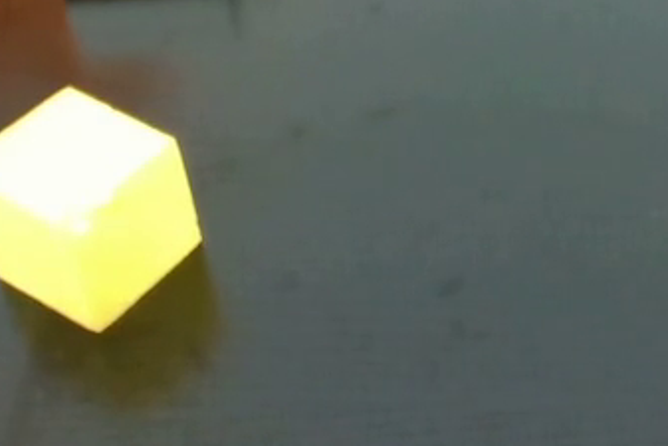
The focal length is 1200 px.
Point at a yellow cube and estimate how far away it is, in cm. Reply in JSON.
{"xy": [78, 193], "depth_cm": 26.6}
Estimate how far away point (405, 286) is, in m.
0.29
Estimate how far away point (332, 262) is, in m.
0.30
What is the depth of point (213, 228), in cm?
30.7
